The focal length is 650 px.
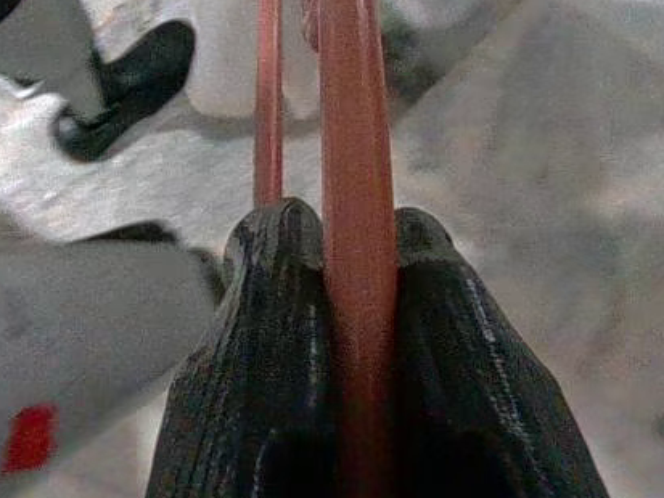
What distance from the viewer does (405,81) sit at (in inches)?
26.53

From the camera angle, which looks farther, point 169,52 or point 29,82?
point 169,52

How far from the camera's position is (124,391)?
20.0cm

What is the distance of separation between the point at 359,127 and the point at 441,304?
2.4 cm

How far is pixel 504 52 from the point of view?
0.675 metres

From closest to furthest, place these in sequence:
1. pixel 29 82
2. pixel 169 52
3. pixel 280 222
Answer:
pixel 280 222 < pixel 29 82 < pixel 169 52

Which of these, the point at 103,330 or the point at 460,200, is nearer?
the point at 103,330

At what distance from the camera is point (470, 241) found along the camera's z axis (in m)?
0.680

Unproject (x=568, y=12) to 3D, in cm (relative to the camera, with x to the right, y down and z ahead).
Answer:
(24.4, -24.5, 67.4)

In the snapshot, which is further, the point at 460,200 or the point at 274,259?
the point at 460,200

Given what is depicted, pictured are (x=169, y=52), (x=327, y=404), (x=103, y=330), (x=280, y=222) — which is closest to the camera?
(x=327, y=404)

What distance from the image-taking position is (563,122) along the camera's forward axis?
0.677 m

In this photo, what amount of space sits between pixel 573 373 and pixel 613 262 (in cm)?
12.0

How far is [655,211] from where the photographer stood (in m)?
0.680

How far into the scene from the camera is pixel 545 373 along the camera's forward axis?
0.068 meters

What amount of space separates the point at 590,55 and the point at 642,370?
32.6 centimetres

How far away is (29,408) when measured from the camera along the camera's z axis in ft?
0.543

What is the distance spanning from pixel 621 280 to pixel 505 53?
0.260m

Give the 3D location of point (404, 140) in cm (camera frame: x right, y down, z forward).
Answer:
(7.5, -11.3, 67.5)

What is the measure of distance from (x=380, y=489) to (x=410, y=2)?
0.673m

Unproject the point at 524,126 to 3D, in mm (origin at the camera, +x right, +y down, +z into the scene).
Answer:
(199, -127, 677)

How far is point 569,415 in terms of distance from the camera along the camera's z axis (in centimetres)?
6.6

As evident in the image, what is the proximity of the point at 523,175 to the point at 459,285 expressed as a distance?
0.639 metres
